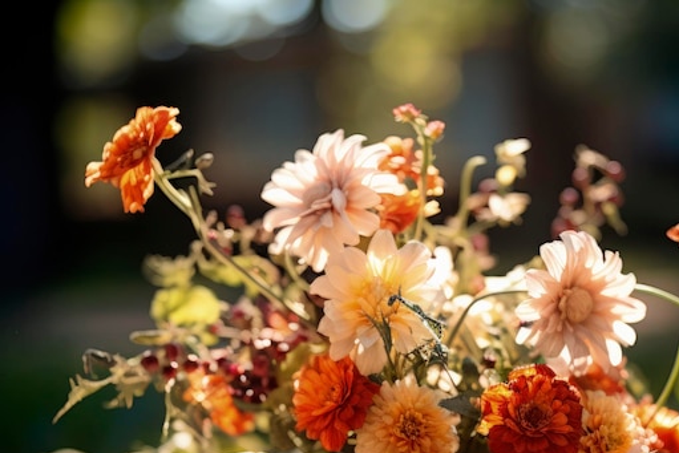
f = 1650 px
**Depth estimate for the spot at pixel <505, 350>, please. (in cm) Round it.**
~110 cm.

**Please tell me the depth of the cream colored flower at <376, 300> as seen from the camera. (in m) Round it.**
~0.99 m.

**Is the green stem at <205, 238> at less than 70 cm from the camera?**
No.

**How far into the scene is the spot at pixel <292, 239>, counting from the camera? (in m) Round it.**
~1.02 m.

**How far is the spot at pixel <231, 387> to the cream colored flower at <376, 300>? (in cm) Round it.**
~16 cm.

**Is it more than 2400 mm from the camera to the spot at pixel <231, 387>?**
No.

